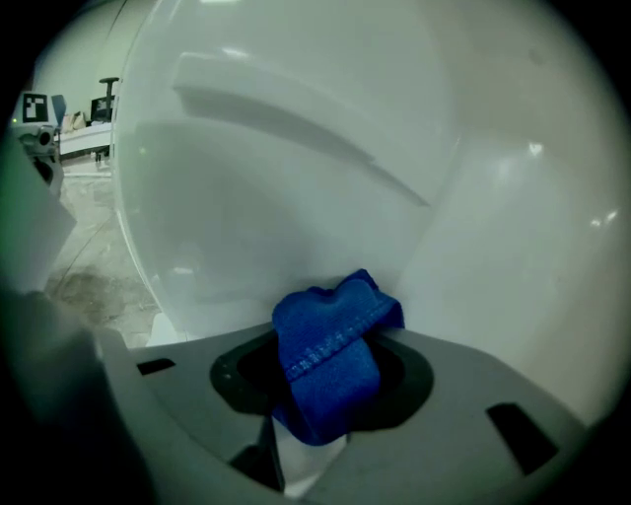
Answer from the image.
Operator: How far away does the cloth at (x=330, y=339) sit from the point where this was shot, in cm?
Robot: 6 cm.
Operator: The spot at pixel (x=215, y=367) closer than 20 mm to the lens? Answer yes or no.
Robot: No.
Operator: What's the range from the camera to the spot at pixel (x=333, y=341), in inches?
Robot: 2 in.
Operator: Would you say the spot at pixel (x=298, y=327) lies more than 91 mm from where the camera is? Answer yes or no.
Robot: No.
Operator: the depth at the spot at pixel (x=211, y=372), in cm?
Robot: 4 cm.
